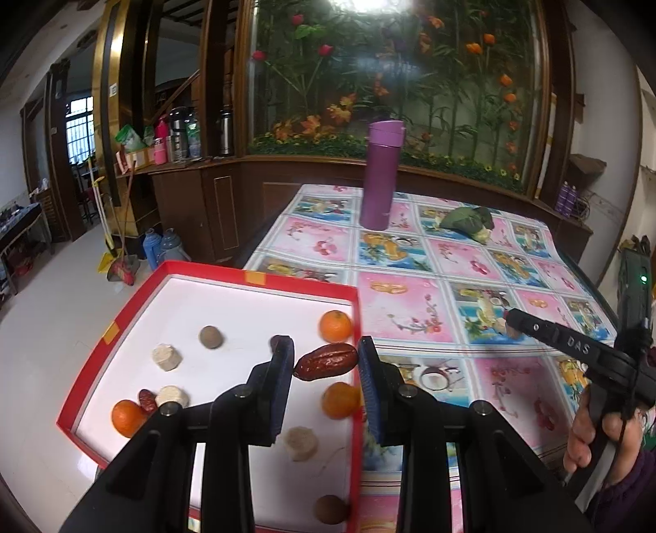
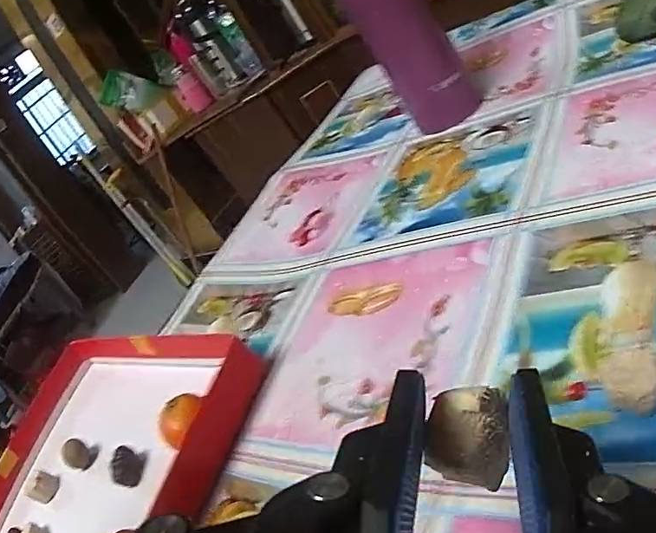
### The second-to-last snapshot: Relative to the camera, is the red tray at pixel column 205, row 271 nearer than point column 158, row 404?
no

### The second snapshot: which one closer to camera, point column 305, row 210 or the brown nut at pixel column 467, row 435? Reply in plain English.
Comparing point column 305, row 210 and the brown nut at pixel column 467, row 435, the smaller distance from the camera belongs to the brown nut at pixel column 467, row 435.

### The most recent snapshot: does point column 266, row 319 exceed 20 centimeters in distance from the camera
yes

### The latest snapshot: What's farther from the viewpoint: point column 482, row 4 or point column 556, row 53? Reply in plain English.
When point column 482, row 4 and point column 556, row 53 are compared by camera distance, the farther is point column 482, row 4.

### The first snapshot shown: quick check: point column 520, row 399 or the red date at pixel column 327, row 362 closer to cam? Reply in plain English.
Between point column 520, row 399 and the red date at pixel column 327, row 362, the one more in the foreground is the red date at pixel column 327, row 362.

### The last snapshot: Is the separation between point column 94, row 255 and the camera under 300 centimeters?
no

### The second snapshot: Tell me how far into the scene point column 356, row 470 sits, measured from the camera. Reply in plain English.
Point column 356, row 470 appears at a camera distance of 8.8 centimeters.

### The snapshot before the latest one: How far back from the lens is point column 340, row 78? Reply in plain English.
Point column 340, row 78 lies at roughly 102.7 centimeters from the camera.

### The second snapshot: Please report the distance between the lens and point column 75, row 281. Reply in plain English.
The distance between the lens and point column 75, row 281 is 395.3 centimeters.

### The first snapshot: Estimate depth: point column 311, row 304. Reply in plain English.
Seen from the camera, point column 311, row 304 lies at a depth of 29.9 centimeters.

